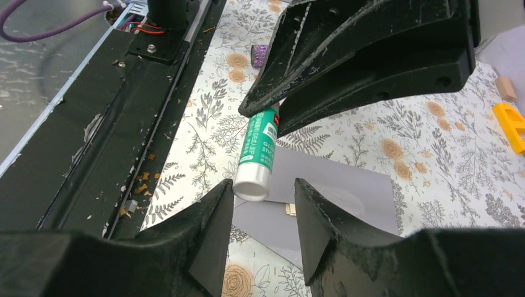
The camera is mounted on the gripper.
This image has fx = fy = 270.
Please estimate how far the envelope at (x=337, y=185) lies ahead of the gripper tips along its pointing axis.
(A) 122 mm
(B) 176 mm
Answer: (A) 122 mm
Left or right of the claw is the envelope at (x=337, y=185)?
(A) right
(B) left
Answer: (A) right
